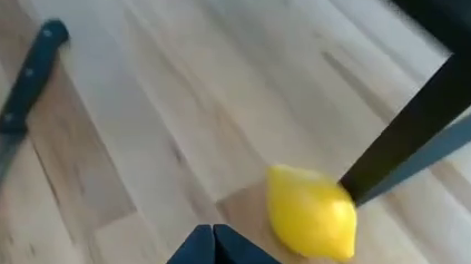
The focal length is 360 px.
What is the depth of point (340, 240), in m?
0.181
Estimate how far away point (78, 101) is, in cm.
26.5
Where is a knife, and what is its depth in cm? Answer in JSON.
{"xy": [54, 36], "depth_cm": 28.0}
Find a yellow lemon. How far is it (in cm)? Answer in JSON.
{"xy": [311, 204], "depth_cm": 18.3}
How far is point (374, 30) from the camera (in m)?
0.289
